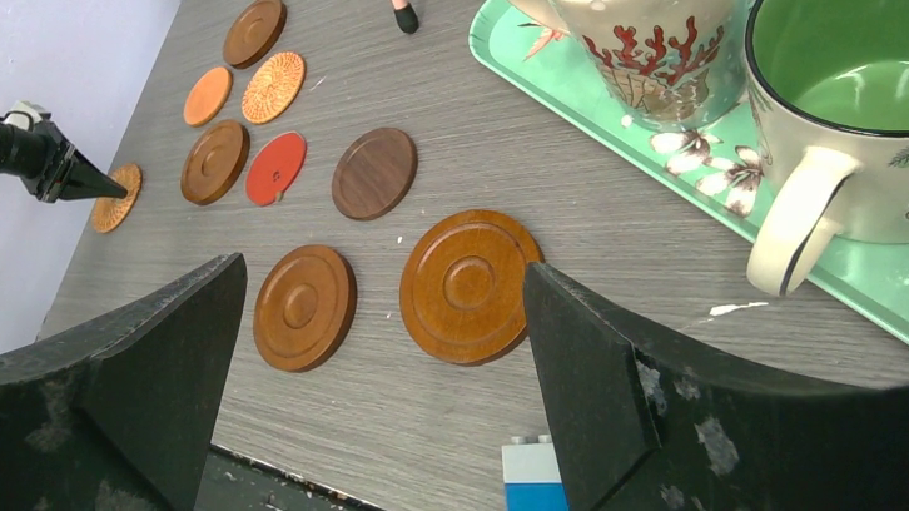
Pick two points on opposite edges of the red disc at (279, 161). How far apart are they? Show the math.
Physical size ~ 8.6 cm
Edges: (253, 201), (298, 134)
Size in pixels = sqrt((298 - 253)**2 + (201 - 134)**2) = 81 px
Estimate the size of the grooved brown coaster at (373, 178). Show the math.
Physical size ~ 8.9 cm
Edges: (338, 210), (409, 139)
Size in pixels = sqrt((409 - 338)**2 + (210 - 139)**2) = 100 px
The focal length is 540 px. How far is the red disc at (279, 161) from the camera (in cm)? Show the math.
Distance = focal length * physical size / size in pixels = 540 * 8.6 / 81 = 57.3 cm
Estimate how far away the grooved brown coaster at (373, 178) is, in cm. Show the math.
Distance = focal length * physical size / size in pixels = 540 * 8.9 / 100 = 48.1 cm
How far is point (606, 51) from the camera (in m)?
0.278
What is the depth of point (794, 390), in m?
0.061
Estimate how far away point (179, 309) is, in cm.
10.6
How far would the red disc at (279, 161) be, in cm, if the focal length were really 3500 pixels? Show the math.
Distance = focal length * physical size / size in pixels = 3500 * 8.6 / 81 = 371.6 cm
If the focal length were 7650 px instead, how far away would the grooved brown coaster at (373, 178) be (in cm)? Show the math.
Distance = focal length * physical size / size in pixels = 7650 * 8.9 / 100 = 680.9 cm
